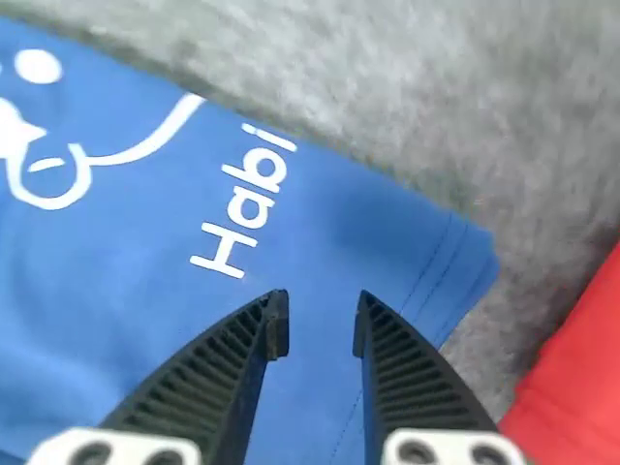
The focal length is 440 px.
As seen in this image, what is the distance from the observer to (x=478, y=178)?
16.4cm

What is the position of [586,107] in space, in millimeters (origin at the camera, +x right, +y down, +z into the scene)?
(98, -46, 161)

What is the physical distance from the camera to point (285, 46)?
0.157 meters

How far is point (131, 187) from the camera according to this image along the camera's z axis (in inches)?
6.35

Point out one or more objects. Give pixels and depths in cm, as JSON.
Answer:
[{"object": "red shirt", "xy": [572, 408], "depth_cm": 13.5}, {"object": "blue cloth", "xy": [127, 292], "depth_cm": 16.8}]

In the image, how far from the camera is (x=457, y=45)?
0.158 metres

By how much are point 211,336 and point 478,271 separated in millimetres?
98

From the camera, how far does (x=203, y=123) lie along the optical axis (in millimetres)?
156

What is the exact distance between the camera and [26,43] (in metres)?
0.152

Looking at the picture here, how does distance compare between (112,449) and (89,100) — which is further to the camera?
(89,100)

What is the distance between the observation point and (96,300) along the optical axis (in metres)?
0.168

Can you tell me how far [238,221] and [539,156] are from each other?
0.376ft

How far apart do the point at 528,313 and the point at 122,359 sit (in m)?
0.160

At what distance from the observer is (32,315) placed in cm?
16.9

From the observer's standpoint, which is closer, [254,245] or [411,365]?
[411,365]

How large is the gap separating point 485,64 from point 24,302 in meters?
0.195

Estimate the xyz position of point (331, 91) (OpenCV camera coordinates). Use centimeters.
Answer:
(0.5, -5.1, 15.9)
